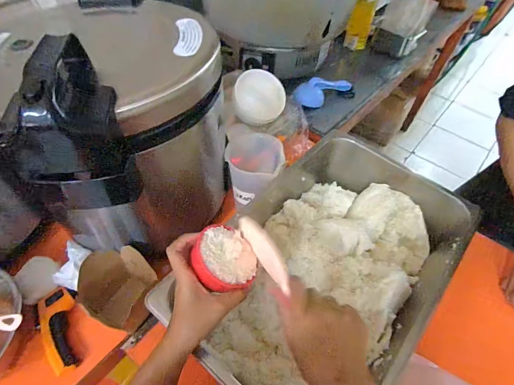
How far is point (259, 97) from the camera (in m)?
0.756
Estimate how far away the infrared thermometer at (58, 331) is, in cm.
55.5
